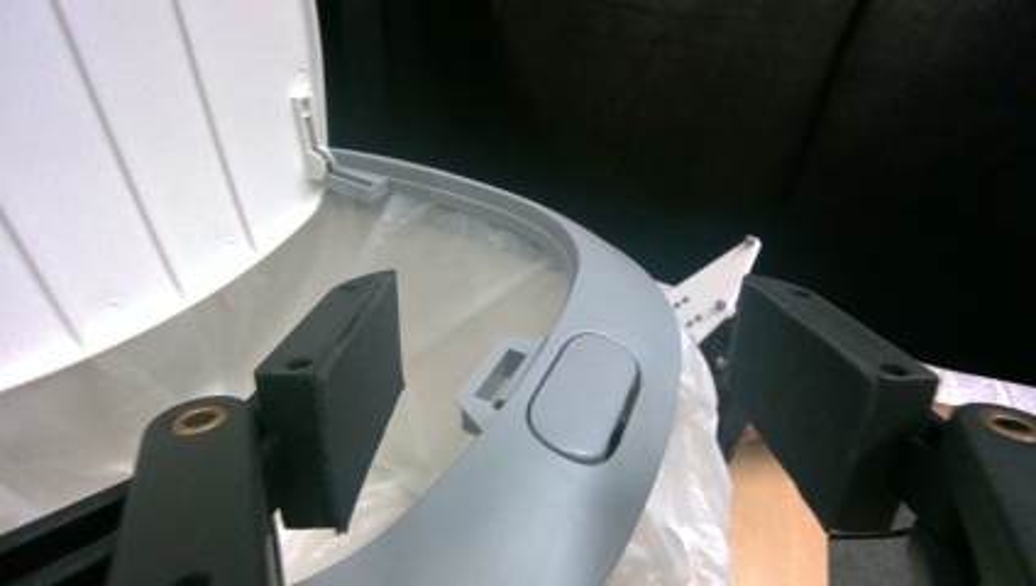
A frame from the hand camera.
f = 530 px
closest to lens, the oval grey button or the white ribbed lid ... oval grey button
the oval grey button physical width (millimetres) ... 21
spatial distance the white liner bag at pixel (453, 282) to the oval grey button at pixel (582, 396) (millimetres) ... 123
